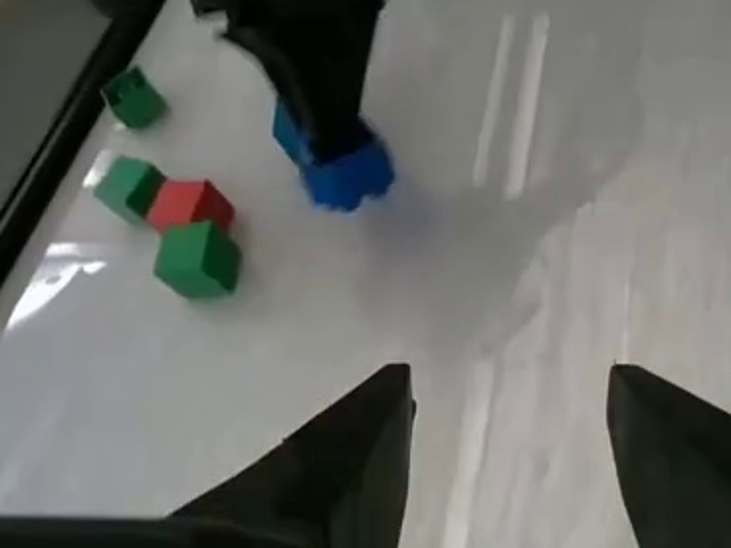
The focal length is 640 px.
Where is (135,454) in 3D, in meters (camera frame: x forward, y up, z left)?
(0.336, -0.092, 0.115)

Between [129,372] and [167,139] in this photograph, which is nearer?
[129,372]

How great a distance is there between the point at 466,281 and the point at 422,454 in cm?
8.8

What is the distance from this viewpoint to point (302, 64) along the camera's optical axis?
263 mm

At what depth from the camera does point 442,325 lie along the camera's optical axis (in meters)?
0.31

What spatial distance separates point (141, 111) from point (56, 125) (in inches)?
3.01

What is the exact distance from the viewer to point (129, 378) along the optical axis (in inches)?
14.26

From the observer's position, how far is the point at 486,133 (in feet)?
1.18

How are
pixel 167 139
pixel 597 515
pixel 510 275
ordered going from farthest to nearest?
pixel 167 139
pixel 510 275
pixel 597 515

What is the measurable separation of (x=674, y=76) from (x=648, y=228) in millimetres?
100

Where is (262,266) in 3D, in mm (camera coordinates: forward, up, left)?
(369, 4, 57)

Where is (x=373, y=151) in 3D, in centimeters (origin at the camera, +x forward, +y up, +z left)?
(29.1, 5.5, -0.4)

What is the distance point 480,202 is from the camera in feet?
1.11

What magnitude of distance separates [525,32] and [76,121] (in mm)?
327

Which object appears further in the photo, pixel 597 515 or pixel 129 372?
pixel 129 372

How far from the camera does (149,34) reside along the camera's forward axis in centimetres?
53.1

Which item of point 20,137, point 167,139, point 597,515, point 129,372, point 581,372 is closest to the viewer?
point 597,515

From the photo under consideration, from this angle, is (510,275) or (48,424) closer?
(510,275)

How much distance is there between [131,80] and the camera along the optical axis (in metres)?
0.46

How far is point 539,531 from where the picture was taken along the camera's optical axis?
246mm

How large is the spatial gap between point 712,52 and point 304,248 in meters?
0.25

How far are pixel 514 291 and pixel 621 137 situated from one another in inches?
4.12

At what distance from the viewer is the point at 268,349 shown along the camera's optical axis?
0.34 meters
